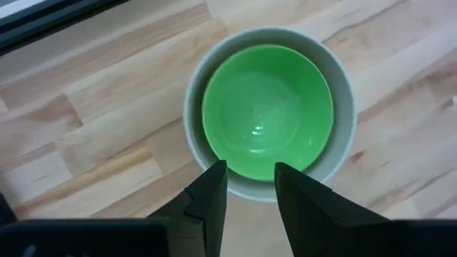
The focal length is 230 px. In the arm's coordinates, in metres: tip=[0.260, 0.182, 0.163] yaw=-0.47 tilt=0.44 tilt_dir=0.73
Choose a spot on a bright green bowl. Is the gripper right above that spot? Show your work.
Bright green bowl: pixel (268, 107)
Spot straight below the gripper: (222, 158)
Error right in the image ≈ 0.053 m
Error up in the image ≈ 0.054 m
Image right, in the arm's axes = (cos(yaw), sin(yaw)) = (cos(-0.47), sin(-0.47)) = (0.892, -0.453)
Image up, in the arm's axes = (-sin(yaw), cos(yaw)) = (0.453, 0.892)
Move = error right · image right + error up · image up = 0.053 · (0.892, -0.453) + 0.054 · (0.453, 0.892) = (0.072, 0.024) m
New position = tip + move = (0.260, 0.182) + (0.072, 0.024) = (0.332, 0.206) m
Length of the move = √(0.072² + 0.024²) = 0.076 m
Lined up (within 0.02 m)? 0.076 ≥ 0.02, so no
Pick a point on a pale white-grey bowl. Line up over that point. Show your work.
Pale white-grey bowl: pixel (341, 145)
Spot straight below the gripper: (222, 158)
Error right in the image ≈ 0.105 m
Error up in the image ≈ 0.012 m
Image right, in the arm's axes = (cos(yaw), sin(yaw)) = (cos(-0.47), sin(-0.47)) = (0.892, -0.453)
Image up, in the arm's axes = (-sin(yaw), cos(yaw)) = (0.453, 0.892)
Move = error right · image right + error up · image up = 0.105 · (0.892, -0.453) + 0.012 · (0.453, 0.892) = (0.099, -0.037) m
New position = tip + move = (0.260, 0.182) + (0.099, -0.037) = (0.359, 0.145) m
Length of the move = √(0.099² + (-0.037)²) = 0.106 m
Lined up before moving (within 0.02 m)? 0.106 ≥ 0.02, so no
